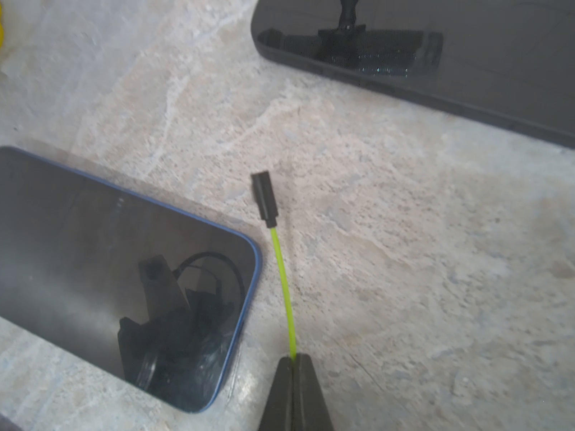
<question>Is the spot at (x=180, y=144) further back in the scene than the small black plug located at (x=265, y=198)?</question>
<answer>Yes</answer>
